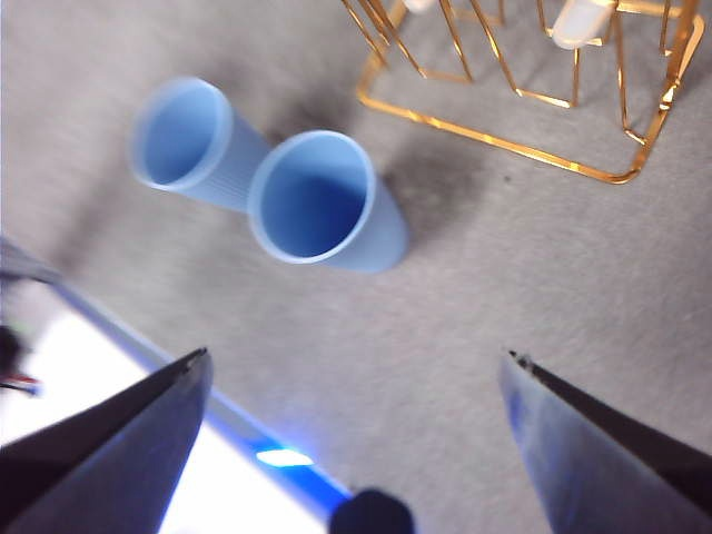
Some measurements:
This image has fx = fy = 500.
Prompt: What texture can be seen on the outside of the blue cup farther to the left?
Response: It has fine ridges along its side.

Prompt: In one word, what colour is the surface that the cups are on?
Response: Grey

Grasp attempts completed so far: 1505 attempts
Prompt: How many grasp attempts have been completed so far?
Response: 1505 attempts

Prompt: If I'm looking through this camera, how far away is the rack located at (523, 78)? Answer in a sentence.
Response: The rack located at (523, 78) has a depth from the camera of 37.6 cm.

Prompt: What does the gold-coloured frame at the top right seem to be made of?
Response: It seems to be made of metal wire.

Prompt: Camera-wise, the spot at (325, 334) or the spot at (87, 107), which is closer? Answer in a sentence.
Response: In the depth comparison of the spot at (325, 334) and the spot at (87, 107), the closer one is the spot at (325, 334).

